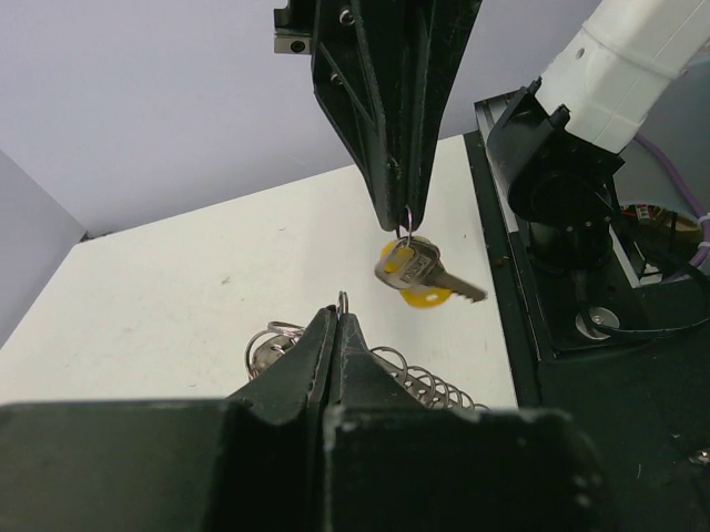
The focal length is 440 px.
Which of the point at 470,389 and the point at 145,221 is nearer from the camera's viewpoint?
the point at 470,389

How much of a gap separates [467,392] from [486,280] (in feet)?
0.38

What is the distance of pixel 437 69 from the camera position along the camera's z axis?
0.475 feet

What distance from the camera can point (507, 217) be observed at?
452 millimetres

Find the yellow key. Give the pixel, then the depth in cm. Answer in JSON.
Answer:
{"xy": [419, 275], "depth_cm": 16.6}

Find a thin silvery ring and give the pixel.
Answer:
(344, 299)

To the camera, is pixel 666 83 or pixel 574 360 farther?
pixel 574 360

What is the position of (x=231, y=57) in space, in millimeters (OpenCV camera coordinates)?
(-163, -287, 580)

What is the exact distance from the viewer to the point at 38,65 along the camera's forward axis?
1.990 feet

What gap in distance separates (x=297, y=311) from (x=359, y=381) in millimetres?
388

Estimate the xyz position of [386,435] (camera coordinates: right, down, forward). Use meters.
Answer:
(0.003, 0.012, 0.032)

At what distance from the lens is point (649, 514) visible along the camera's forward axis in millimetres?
254

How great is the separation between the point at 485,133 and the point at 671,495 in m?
0.44

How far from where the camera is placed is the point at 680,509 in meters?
0.25

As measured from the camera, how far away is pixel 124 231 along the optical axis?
2.461ft

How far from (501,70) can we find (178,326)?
20.71 inches

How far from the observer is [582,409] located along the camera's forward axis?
12.00 inches

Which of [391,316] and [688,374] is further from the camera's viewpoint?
[391,316]

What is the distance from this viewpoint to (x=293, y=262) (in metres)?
0.53
